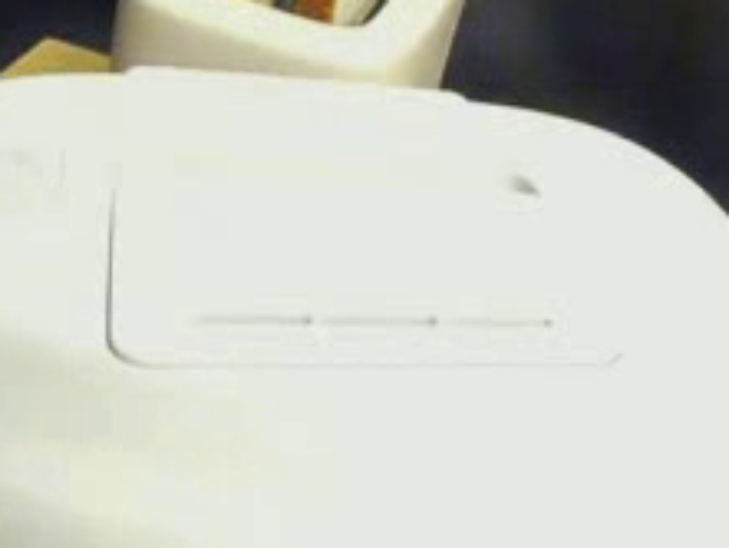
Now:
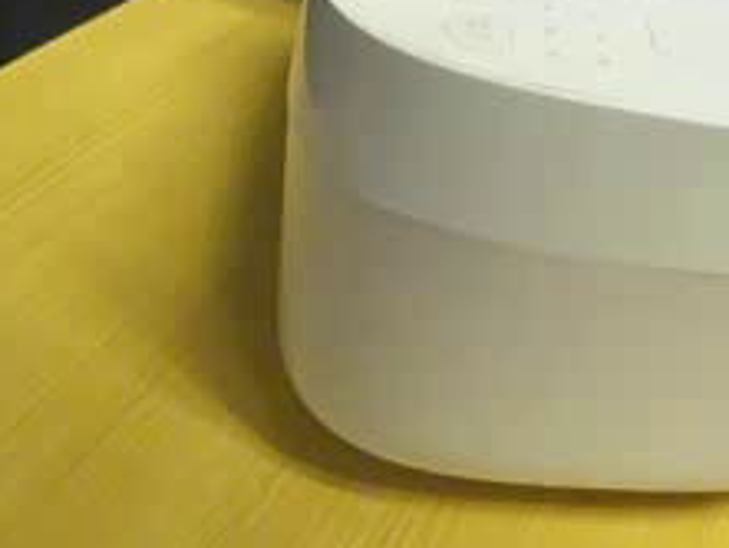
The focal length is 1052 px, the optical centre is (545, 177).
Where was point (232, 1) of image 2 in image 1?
out of view
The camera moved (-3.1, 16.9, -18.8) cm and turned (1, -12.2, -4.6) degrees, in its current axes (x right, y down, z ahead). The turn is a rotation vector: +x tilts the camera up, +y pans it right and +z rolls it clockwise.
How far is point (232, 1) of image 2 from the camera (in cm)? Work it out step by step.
Match in image 1: out of view, so can't triangulate
Depth by eye ≈ 62.5 cm
